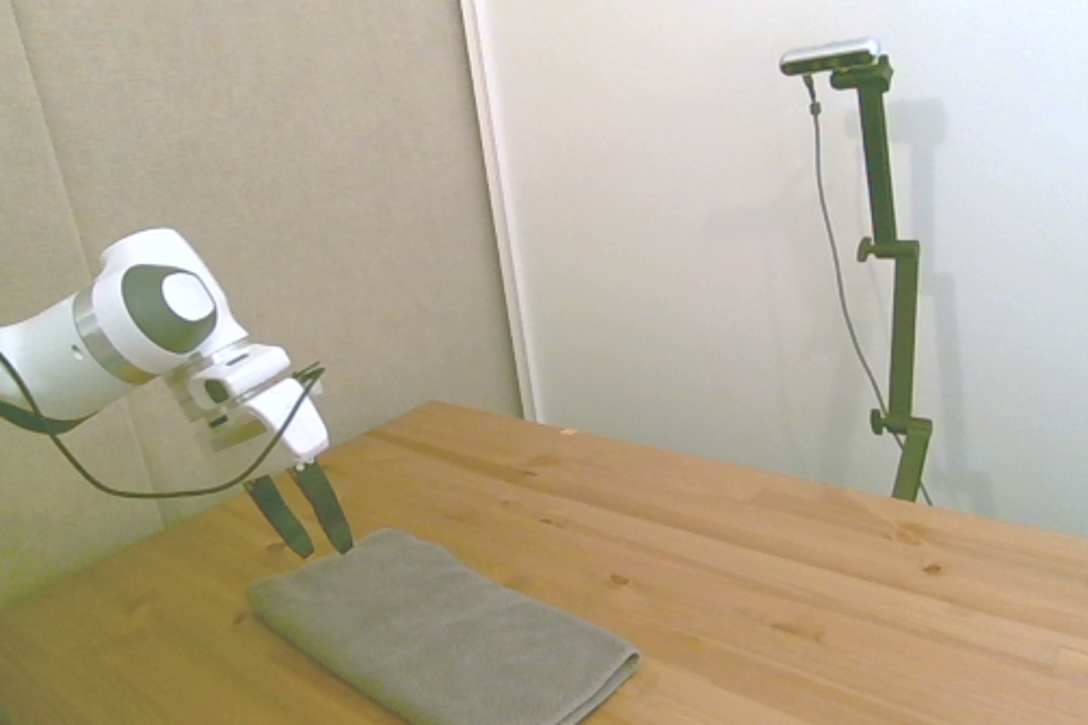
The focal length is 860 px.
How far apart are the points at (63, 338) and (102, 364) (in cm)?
3.6
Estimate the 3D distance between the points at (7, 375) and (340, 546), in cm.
31.4
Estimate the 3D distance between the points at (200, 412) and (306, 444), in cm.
11.3
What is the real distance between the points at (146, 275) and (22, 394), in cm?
13.4
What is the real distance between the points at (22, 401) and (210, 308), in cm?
15.9
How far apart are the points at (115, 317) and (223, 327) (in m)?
0.124
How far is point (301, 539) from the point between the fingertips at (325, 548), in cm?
4.2
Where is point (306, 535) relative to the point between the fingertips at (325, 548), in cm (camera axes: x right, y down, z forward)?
-2.9, -0.4, 3.1
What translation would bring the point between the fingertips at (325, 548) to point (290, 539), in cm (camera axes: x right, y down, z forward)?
-4.0, -0.3, 2.0
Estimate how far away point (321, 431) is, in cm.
76.8
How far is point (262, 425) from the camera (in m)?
0.777
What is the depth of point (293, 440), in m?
0.749
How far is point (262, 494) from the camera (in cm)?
86.0
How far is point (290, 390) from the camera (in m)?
0.766
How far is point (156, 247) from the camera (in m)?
0.766
